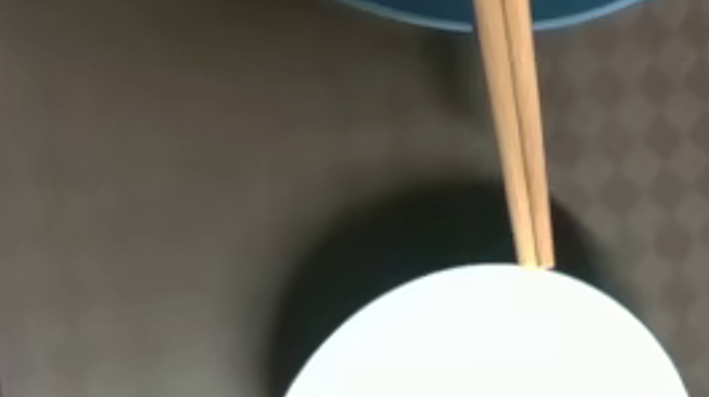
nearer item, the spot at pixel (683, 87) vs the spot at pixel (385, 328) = the spot at pixel (385, 328)
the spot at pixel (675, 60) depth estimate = 28.1 centimeters
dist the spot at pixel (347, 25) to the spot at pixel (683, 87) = 11.3 centimeters
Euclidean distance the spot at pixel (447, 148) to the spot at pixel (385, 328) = 6.7 centimeters
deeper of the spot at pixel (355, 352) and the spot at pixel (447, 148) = the spot at pixel (447, 148)
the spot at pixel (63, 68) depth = 25.5 centimeters
